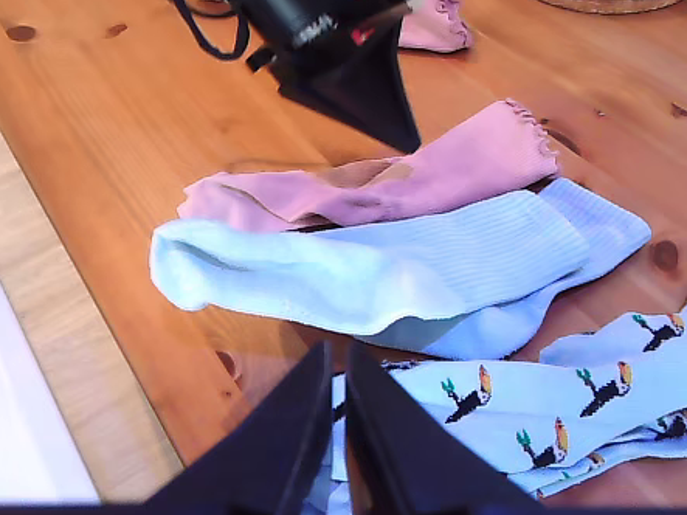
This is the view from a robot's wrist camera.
1. Depth reading at the frilly pink knit sock located at x=363, y=186?
Roughly 437 millimeters from the viewpoint.
2. What's the front-to-back distance from the plain light-blue knit sock located at x=363, y=276 to point x=146, y=244, relative to the camera?
That's about 102 millimeters.
3. Depth to point x=247, y=28, please.
364 millimeters from the camera.
4. What's the depth to point x=28, y=58?
578 millimeters or so.
5. Depth of point x=208, y=148 minus depth of point x=535, y=216?
Just about 91 millimeters.
6. Camera distance of point x=25, y=405?
Maybe 361 millimeters.
